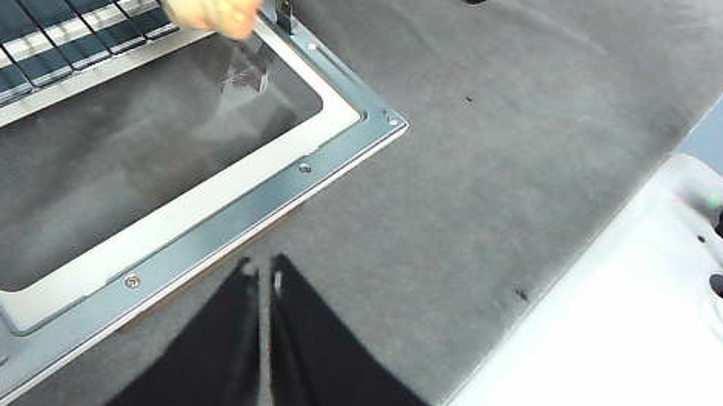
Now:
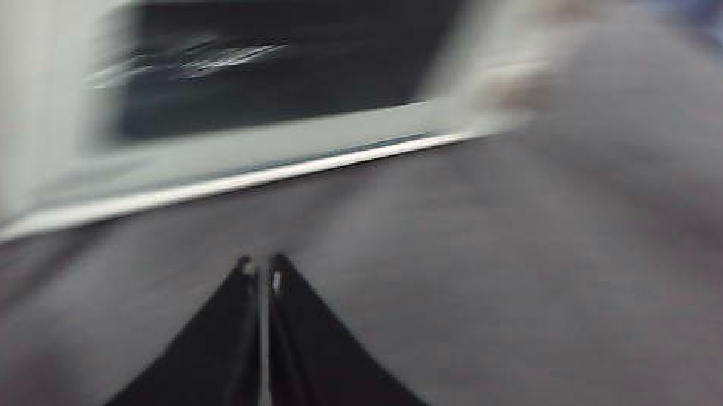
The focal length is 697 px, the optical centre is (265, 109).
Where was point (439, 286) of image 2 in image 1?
[256, 118]
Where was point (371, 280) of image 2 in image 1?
[193, 125]
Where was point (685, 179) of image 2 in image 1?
out of view
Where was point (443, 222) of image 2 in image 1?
[263, 57]
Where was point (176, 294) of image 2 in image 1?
[9, 176]
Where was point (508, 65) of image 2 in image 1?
out of view
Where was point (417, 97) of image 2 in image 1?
out of view
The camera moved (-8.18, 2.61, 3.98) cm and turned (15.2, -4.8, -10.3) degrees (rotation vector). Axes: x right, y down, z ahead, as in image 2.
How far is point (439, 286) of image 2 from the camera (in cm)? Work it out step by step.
Match in image 1: (256, 118)
Lens distortion: small
Corrected for the turn = (256, 118) rotated by (-15.2, 4.8, 10.3) degrees = (297, 311)
Disparity in x = 297 − 439 = -142 px
Pixels from centre = 297 − 265 = 32 px
Depth = (focal length × move right − pixels from centre × move ahead) ÷ disparity = (697 × (-8.18) − 32 × 3.98) ÷ (-142) = (-5701.46 − 127.36) ÷ (-142) = -5828.82 ÷ (-142) = 41.0 cm
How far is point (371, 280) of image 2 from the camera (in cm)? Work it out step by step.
Match in image 1: (193, 125)
Lens distortion: small
Corrected for the turn = (193, 125) rotated by (-15.2, 4.8, 10.3) degrees = (231, 306)
Disparity in x = 231 − 371 = -140 px
Pixels from centre = 231 − 265 = -34 px
Depth = (focal length × move right − pixels from centre × move ahead) ÷ disparity = (697 × (-8.18) − (-34) × 3.98) ÷ (-140) = (-5701.46 − (-135.32)) ÷ (-140) = -5566.14 ÷ (-140) = 39.8 cm
